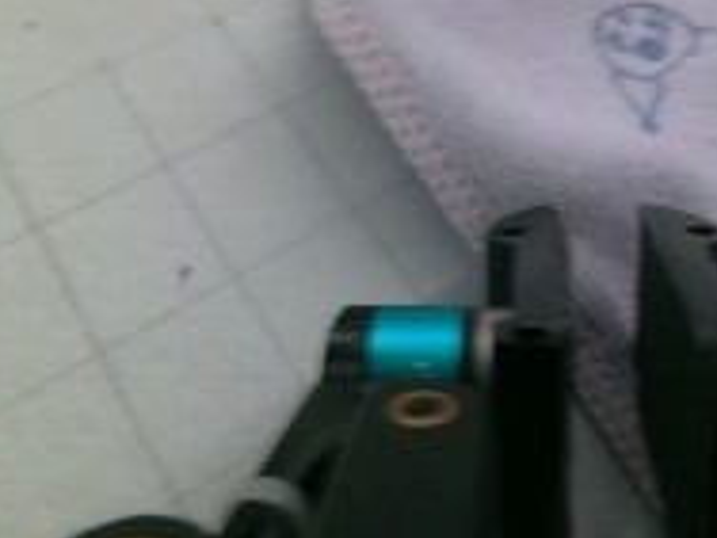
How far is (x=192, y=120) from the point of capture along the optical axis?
13.7cm

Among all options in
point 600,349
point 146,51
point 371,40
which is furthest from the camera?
point 146,51

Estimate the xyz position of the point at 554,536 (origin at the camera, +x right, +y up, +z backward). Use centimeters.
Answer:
(1.9, -2.6, -7.9)

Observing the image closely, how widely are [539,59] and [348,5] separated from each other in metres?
0.03

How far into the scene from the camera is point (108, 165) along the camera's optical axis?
0.441ft

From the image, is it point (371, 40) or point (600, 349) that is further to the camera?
point (371, 40)

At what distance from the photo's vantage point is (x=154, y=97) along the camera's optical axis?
0.461 ft

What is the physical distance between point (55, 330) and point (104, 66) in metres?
0.05

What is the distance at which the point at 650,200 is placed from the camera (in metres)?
0.10

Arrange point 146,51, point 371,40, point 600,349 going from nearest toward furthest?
point 600,349 → point 371,40 → point 146,51

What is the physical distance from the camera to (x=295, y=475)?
0.07m

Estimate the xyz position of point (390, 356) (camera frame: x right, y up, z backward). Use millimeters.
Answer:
(3, -8, -78)

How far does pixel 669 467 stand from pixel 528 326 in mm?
25

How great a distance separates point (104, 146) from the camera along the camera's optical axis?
136mm

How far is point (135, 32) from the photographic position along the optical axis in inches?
5.86

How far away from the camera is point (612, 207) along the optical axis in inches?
3.87

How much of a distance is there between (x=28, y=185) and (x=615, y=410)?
0.09 meters

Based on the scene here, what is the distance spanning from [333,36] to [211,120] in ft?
0.09

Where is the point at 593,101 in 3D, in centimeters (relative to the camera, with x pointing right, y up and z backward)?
(3.3, 2.4, -11.2)

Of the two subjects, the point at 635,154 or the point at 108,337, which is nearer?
the point at 635,154

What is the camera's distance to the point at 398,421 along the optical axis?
6.6cm

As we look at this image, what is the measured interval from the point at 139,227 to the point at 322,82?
0.04 m
